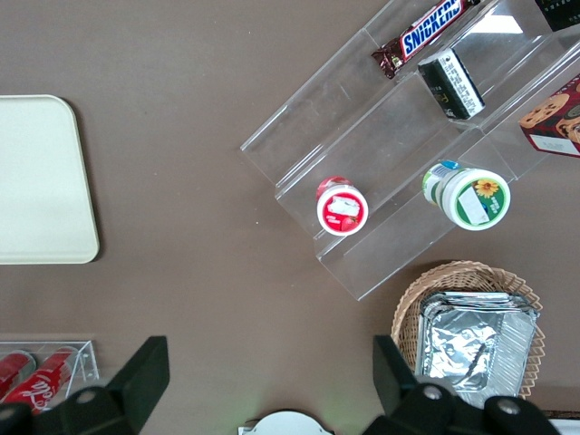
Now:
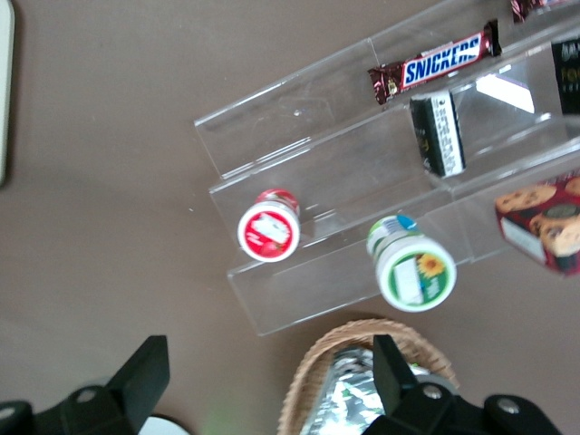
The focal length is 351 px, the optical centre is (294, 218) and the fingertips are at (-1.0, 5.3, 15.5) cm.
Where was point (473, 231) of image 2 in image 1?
[509, 154]
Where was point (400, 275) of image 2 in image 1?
[464, 203]
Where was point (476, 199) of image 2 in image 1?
[501, 128]
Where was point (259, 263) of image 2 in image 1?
[342, 238]
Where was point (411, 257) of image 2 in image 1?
[469, 186]
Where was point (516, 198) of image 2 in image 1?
[536, 114]
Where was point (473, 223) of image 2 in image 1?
[506, 147]
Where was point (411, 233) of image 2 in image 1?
[460, 170]
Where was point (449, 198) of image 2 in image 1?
[480, 133]
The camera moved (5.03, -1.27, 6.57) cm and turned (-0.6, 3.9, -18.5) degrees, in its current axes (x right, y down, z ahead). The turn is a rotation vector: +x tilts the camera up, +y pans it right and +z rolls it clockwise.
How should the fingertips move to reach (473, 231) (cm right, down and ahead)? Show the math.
Match in image 1: (509, 154)
Lens distortion: small, but the shift is too small to rely on once the turn is undone
Depth ~ 32.7 cm
Right of the camera ~ 16.9 cm
Down from the camera ~ 1.3 cm
From the fingertips = (right, down, depth) - fingertips = (16.9, 1.3, 32.7) - (-1.0, 5.3, 15.5) = (17.9, -4.0, 17.2) cm
If I closed now, would that point be between the fingertips? no
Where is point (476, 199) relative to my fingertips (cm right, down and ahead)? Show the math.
Match in image 1: (501, 128)
Lens distortion: small, but the shift is too small to rely on once the turn is undone
Depth ~ 31.9 cm
Right of the camera ~ 16.7 cm
Down from the camera ~ -1.7 cm
From the fingertips = (right, down, depth) - fingertips = (16.7, -1.7, 31.9) - (-1.0, 5.3, 15.5) = (17.7, -7.0, 16.4) cm
If I closed now, would that point be between the fingertips? no
